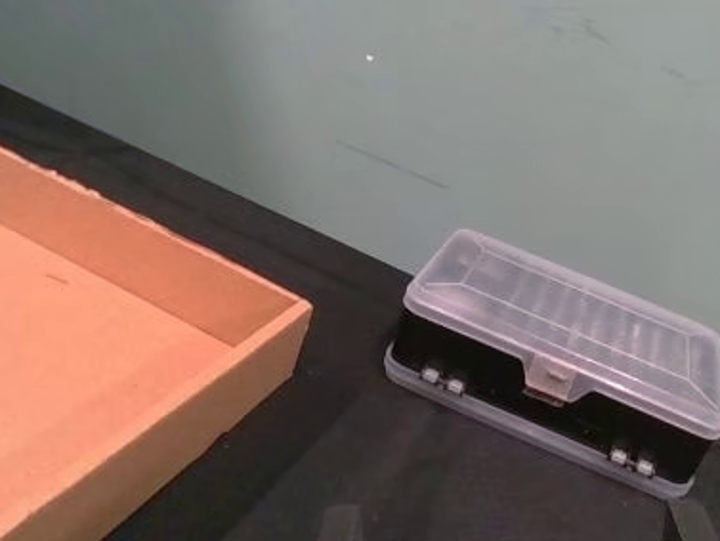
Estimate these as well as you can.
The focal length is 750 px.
depth of the surface at (394, 46) - 0.701 m
depth reading for the surface at (424, 228) - 0.757 m
closest between the surface at (386, 377) and the surface at (151, 209) - The surface at (386, 377)
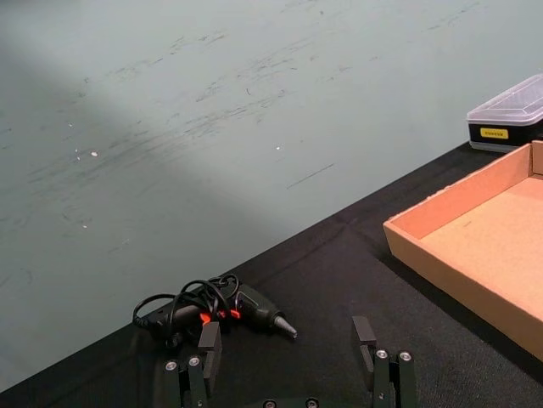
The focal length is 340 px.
depth of the surface at (445, 184) - 0.433 m
depth reading for the surface at (55, 221) - 0.614 m
closest between the surface at (449, 255) and the surface at (275, 17) - The surface at (449, 255)
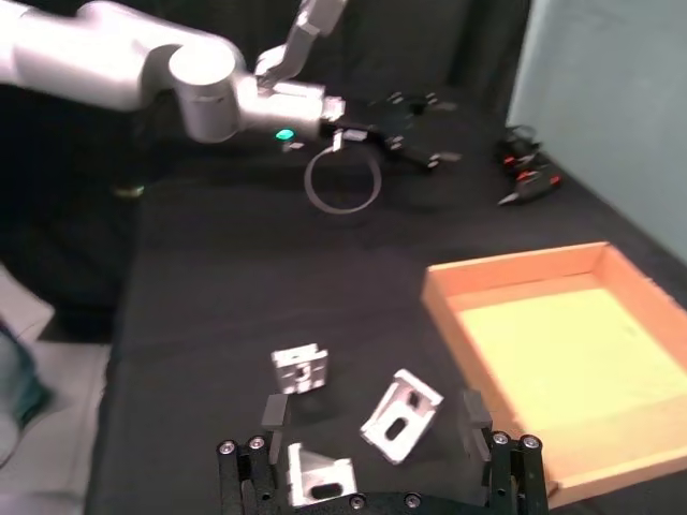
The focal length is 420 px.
depth of the surface at (553, 102) - 1.011 m
depth reading for the surface at (17, 248) - 1.072 m
closest between the surface at (656, 321) and the surface at (38, 243) - The surface at (656, 321)
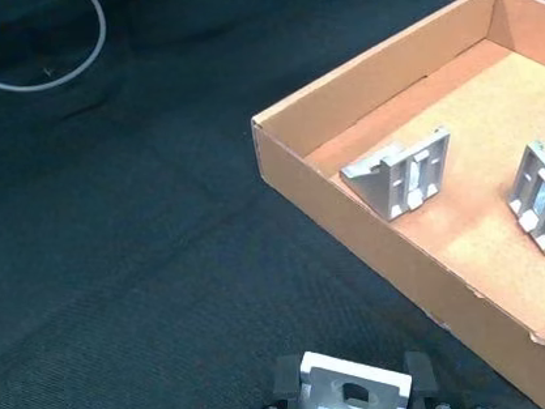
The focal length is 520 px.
depth of the surface at (498, 148) - 0.278 m
depth reading for the surface at (305, 179) - 0.235 m
closest between the surface at (143, 101) and the surface at (203, 344) - The surface at (203, 344)
